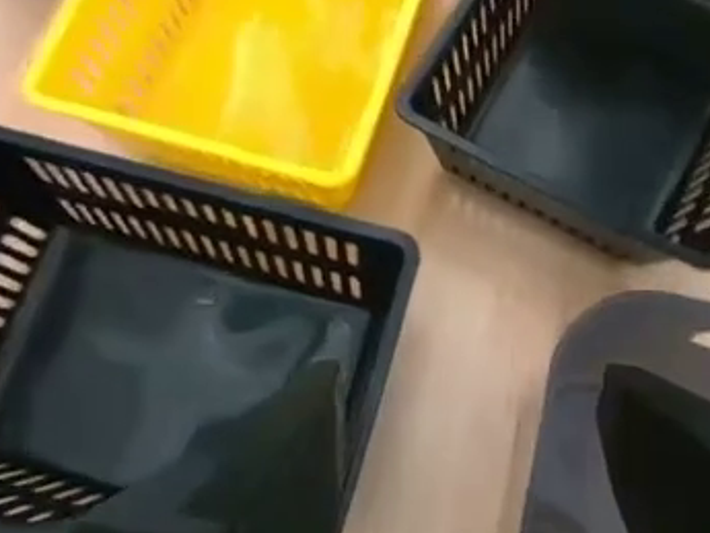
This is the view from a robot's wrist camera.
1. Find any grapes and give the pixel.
grapes not found
2. How far does the camera sit from the spot at pixel <15, 346>? Answer in m.
0.256
